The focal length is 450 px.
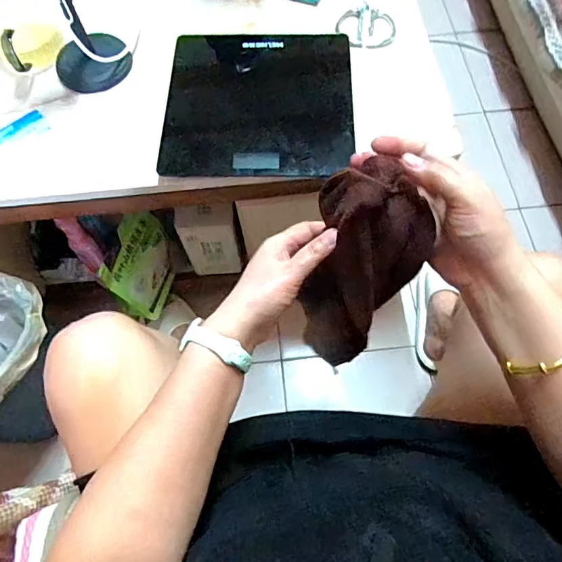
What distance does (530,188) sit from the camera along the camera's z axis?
3.525 ft

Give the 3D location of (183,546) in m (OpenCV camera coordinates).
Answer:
(-0.073, 0.201, 0.337)

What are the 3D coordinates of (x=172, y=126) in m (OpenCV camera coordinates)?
(-0.145, -0.206, 0.595)

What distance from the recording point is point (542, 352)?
13.43 inches

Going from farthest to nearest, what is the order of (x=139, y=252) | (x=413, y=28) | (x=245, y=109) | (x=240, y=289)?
(x=139, y=252), (x=413, y=28), (x=245, y=109), (x=240, y=289)

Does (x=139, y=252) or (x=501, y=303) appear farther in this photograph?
(x=139, y=252)

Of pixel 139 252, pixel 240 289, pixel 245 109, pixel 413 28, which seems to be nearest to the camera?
pixel 240 289

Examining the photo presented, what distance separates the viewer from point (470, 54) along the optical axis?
1.26m

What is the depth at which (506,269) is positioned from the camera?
34.0 cm

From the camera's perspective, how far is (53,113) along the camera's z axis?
642mm

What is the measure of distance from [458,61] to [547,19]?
1.025ft

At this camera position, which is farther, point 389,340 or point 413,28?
point 389,340

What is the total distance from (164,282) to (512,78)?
3.716 feet

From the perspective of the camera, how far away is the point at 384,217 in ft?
1.19

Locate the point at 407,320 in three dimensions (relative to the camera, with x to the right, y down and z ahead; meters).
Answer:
(0.273, 0.085, 0.958)

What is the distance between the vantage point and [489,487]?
1.355 ft

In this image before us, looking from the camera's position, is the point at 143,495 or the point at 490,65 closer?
the point at 143,495

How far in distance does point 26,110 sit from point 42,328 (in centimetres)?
32.2

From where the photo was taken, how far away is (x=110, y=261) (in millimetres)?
724

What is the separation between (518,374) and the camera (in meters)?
0.35

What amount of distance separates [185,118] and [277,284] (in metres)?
0.33

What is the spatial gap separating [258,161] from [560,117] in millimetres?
780

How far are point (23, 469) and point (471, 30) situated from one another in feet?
5.23
